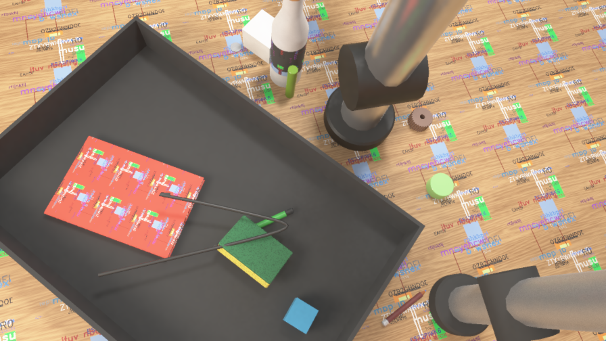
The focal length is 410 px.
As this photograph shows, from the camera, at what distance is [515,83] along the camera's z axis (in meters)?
0.835

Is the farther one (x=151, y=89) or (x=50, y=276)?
(x=151, y=89)

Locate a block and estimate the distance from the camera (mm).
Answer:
(259,35), 752 mm

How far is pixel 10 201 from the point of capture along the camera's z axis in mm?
662

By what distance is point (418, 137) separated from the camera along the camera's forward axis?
0.775 metres

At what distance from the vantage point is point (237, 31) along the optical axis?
31.87 inches

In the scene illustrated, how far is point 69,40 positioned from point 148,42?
150 mm

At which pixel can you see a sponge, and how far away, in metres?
[255,252], 0.637 metres

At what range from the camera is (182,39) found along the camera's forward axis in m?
0.792

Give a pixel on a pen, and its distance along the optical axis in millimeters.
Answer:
(403, 308), 664 millimeters

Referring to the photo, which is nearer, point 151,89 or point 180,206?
point 180,206

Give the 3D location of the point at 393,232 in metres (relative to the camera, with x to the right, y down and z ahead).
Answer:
(0.155, 0.106, 0.708)

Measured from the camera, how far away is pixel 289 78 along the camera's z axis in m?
0.708

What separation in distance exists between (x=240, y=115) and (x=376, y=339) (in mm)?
445

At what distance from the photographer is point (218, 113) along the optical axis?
0.747 meters

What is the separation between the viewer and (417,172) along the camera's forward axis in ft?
2.464

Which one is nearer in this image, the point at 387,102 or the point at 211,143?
the point at 387,102

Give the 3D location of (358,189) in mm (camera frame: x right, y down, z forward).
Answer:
(91, 31, 679)

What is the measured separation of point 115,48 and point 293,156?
1.179 feet

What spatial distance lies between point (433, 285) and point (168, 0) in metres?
0.728
